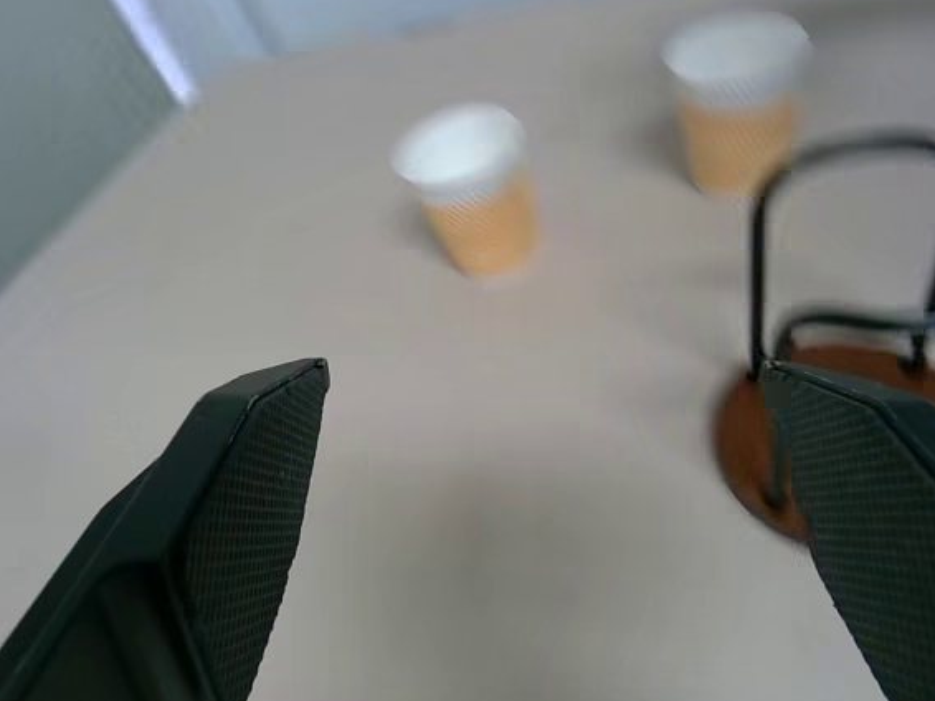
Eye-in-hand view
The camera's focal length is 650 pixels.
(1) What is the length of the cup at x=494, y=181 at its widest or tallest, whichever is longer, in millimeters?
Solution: 104 mm
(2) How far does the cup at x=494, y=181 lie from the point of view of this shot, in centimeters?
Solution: 36.1 cm
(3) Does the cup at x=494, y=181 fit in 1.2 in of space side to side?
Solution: no
